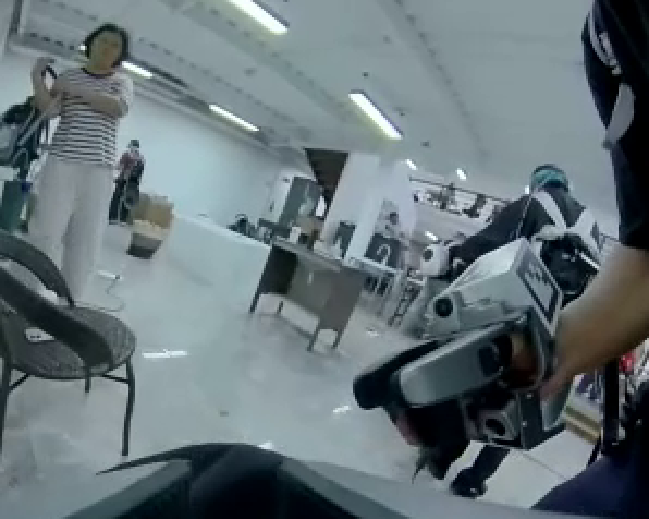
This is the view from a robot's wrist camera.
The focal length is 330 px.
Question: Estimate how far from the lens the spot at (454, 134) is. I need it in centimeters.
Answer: 451.3

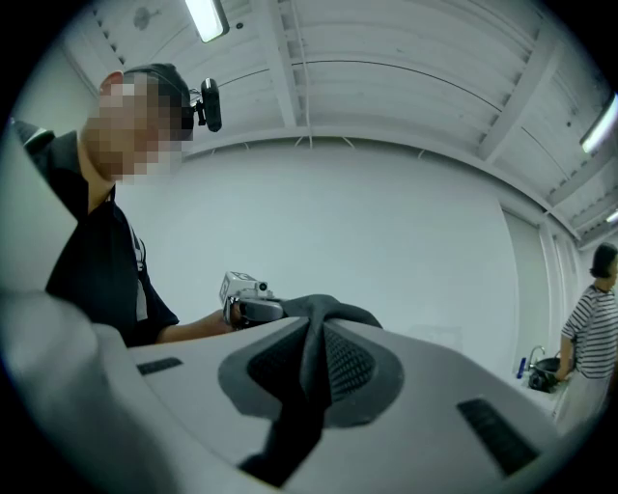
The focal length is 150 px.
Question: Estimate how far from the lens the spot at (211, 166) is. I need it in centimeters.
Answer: 139.2

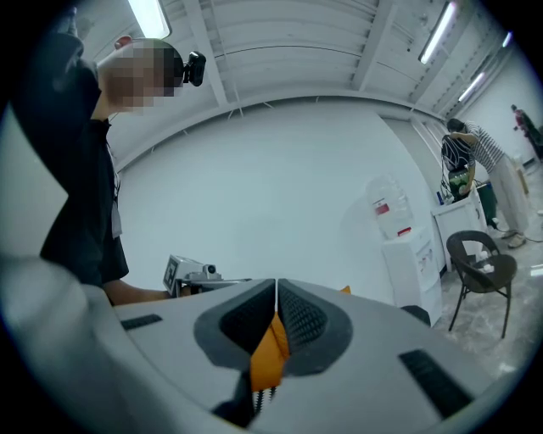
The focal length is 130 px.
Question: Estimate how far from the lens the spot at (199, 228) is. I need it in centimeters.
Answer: 96.0

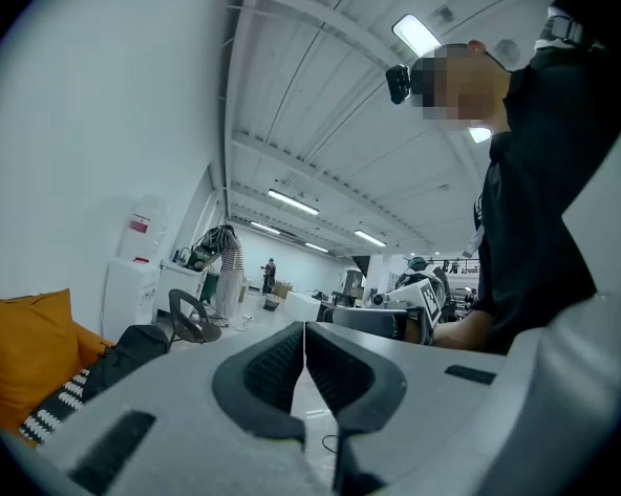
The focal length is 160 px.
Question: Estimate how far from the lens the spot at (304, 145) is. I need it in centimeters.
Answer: 206.8

